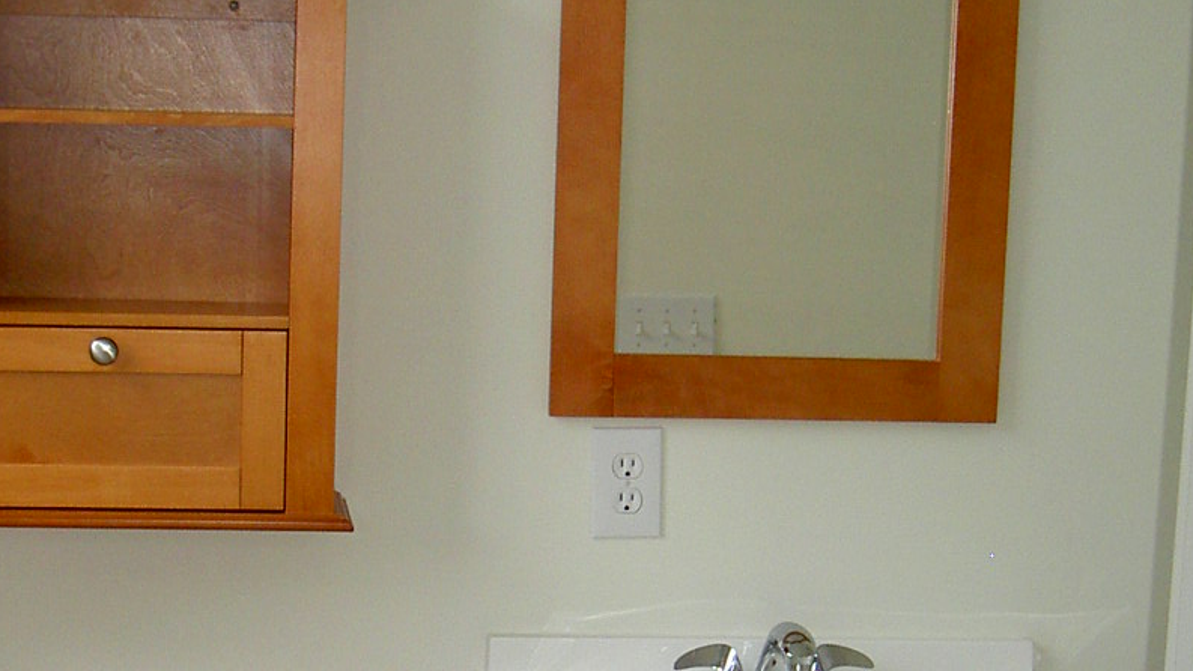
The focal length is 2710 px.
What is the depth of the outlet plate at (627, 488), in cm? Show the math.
Opposite edges: (627, 423), (627, 538)
Actual size ≈ 12.9 cm
Apparent size = 538 - 423 = 115 px
Depth = focal length × actual size / apparent size = 2710 × 12.9 / 115 = 304.0 cm
